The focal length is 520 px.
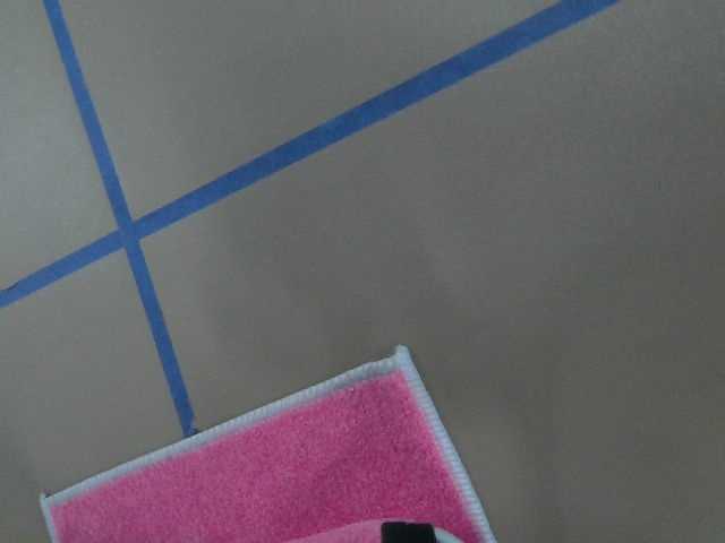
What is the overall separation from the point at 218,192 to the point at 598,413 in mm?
191

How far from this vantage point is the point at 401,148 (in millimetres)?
219

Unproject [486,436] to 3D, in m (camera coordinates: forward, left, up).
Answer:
(0.212, -0.050, -0.068)

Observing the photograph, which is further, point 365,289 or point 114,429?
point 114,429

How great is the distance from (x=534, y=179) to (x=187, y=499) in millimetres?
225

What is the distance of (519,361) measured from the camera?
0.206 metres

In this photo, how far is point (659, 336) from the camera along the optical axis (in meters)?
0.188

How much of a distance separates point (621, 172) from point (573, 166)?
16mm

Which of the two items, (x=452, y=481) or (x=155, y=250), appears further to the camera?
(x=155, y=250)

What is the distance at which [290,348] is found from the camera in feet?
0.792

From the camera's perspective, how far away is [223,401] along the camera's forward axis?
0.838ft

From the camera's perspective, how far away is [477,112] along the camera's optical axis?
0.207 metres

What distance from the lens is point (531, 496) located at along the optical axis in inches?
8.13

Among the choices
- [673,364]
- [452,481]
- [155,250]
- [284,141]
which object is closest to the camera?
[673,364]

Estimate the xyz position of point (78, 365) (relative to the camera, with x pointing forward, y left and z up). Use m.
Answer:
(0.287, 0.156, -0.053)

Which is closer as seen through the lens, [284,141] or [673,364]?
[673,364]

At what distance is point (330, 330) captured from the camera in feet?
0.768

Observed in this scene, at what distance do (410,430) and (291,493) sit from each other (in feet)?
0.223

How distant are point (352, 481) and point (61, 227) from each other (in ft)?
0.679

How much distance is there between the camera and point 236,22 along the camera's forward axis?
0.800 ft

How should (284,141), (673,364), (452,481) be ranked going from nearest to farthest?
(673,364)
(452,481)
(284,141)

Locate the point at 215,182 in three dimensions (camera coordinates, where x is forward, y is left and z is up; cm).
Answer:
(25.1, 7.1, 4.2)

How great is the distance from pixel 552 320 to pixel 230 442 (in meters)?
0.160
